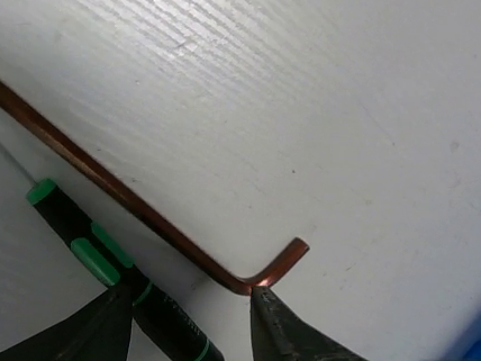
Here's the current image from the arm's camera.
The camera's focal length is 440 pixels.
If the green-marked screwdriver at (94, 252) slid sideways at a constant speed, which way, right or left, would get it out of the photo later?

right

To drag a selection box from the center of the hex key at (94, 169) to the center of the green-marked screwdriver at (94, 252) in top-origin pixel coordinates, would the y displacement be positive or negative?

positive

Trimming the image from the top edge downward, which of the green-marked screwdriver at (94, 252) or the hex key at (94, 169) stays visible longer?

the green-marked screwdriver

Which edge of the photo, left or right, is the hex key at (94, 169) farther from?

right

